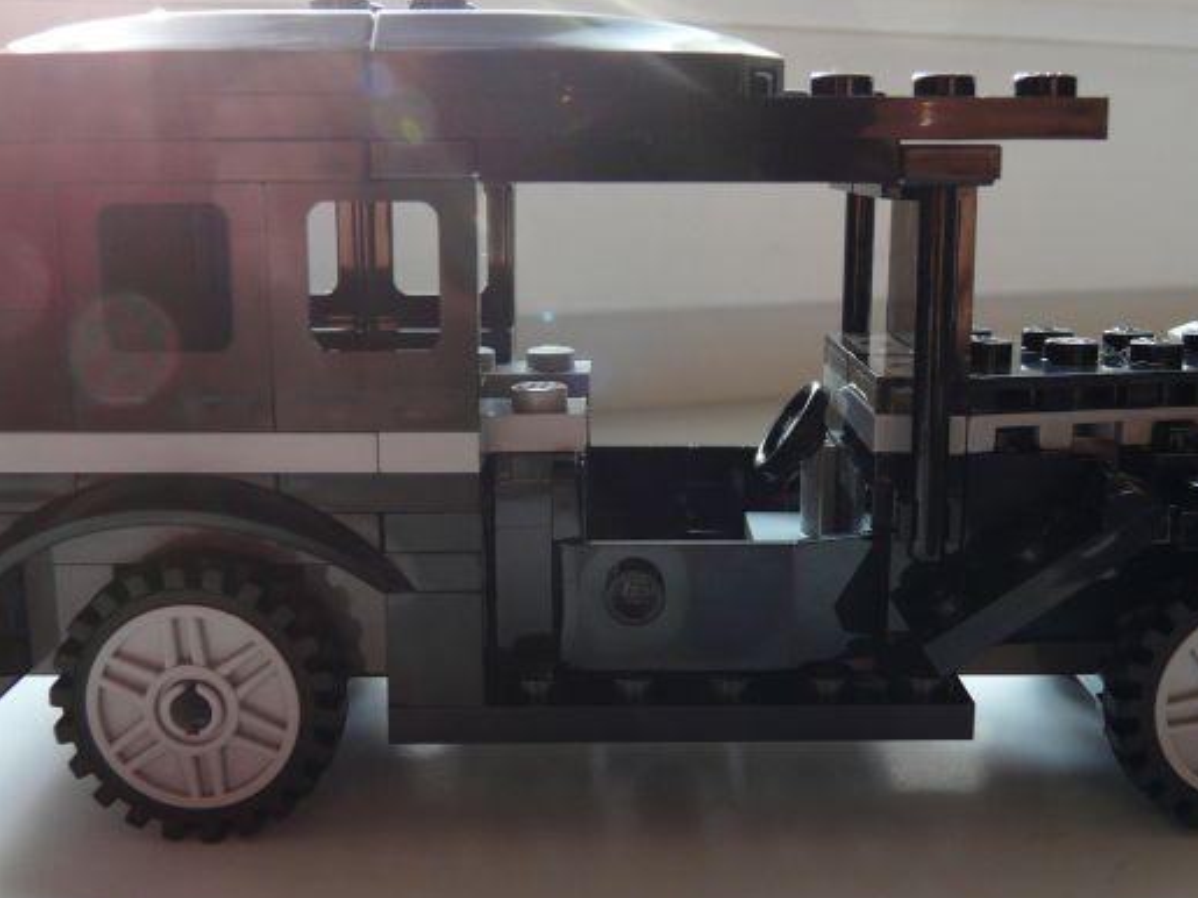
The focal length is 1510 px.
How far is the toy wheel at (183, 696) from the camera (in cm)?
13.2
